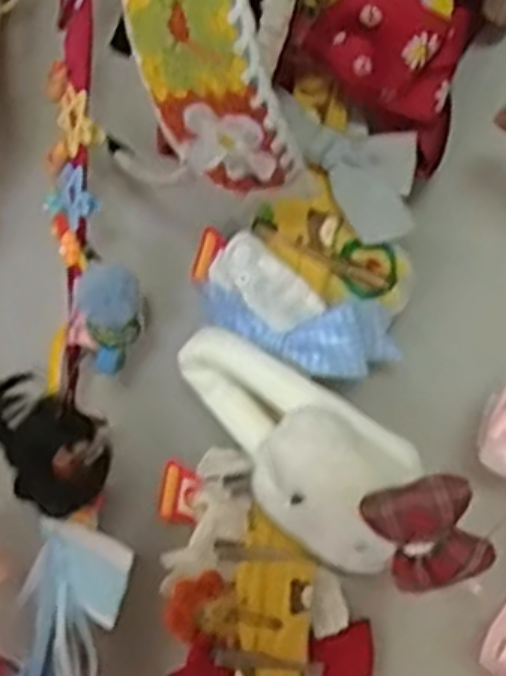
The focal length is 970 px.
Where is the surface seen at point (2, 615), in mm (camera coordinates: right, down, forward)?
(-149, 164, 557)

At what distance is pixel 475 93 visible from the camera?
39.1 centimetres

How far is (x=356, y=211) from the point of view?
380 mm

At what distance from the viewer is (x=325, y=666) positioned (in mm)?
468

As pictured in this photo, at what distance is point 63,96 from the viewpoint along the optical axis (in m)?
0.44

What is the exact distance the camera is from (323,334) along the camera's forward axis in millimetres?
391

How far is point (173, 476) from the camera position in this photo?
0.48 m

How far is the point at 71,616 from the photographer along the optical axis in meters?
0.49

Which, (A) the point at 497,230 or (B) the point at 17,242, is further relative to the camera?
(B) the point at 17,242

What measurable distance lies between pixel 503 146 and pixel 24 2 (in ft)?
0.83

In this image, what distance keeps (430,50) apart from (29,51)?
0.804 feet

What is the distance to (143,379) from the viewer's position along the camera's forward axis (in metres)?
0.51

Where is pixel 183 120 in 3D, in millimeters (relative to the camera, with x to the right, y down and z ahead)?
(-24, -73, 325)

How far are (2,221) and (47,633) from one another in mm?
233

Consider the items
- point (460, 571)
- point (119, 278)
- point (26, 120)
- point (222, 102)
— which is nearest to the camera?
point (222, 102)

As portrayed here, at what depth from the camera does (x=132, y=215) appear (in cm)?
49.7

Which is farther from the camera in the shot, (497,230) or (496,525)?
(496,525)

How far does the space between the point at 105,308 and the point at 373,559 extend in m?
0.15

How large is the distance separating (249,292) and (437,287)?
0.267 ft

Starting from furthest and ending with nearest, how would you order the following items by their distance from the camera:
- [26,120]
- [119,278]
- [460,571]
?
[26,120], [119,278], [460,571]

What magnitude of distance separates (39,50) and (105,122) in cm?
6.2

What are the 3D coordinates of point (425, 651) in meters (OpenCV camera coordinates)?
(0.082, 0.152, 0.480)

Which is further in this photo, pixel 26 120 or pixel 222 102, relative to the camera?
pixel 26 120
